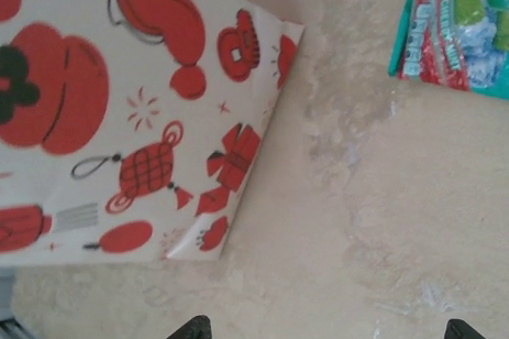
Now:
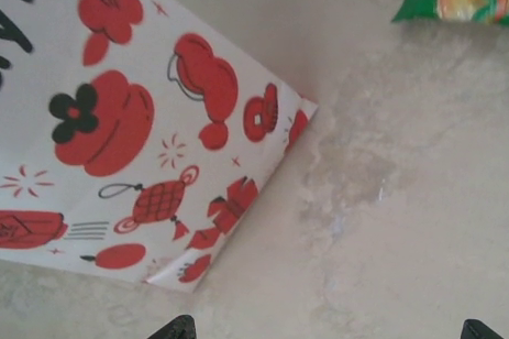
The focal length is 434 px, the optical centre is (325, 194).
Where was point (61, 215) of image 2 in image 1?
[37, 206]
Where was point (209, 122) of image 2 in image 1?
[178, 68]
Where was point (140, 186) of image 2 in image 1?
[118, 157]
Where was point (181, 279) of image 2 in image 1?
[202, 247]
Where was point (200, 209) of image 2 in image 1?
[198, 169]
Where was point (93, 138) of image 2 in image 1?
[40, 110]
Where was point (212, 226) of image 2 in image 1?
[218, 185]
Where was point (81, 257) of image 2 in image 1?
[85, 246]
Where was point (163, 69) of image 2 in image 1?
[102, 12]
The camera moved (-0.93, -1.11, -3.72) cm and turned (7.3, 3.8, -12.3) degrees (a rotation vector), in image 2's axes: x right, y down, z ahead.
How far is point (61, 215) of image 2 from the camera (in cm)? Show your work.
Match in image 1: (37, 206)
Lens distortion: small
Without the rotation = (37, 206) rotated by (-7.3, -3.8, 12.3) degrees = (-9, 195)
Disparity in x = -9 - 61 = -70 px
Pixels from centre = -9 - 325 = -334 px
Depth = (focal length * move right - pixels from centre * move ahead) / disparity = (434 * (-0.93) - (-334) * (-3.72)) / (-70) = (-403.62 - 1242.48) / (-70) = -1646.1 / (-70) = 23.5 cm
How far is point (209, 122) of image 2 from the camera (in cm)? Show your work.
Match in image 1: (178, 68)
Lens distortion: small
Without the rotation = (178, 68) rotated by (-7.3, -3.8, 12.3) degrees = (175, 93)
Disparity in x = 175 - 209 = -34 px
Pixels from centre = 175 - 325 = -150 px
Depth = (focal length * move right - pixels from centre * move ahead) / disparity = (434 * (-0.93) - (-150) * (-3.72)) / (-34) = (-403.62 - 558) / (-34) = -961.62 / (-34) = 28.3 cm
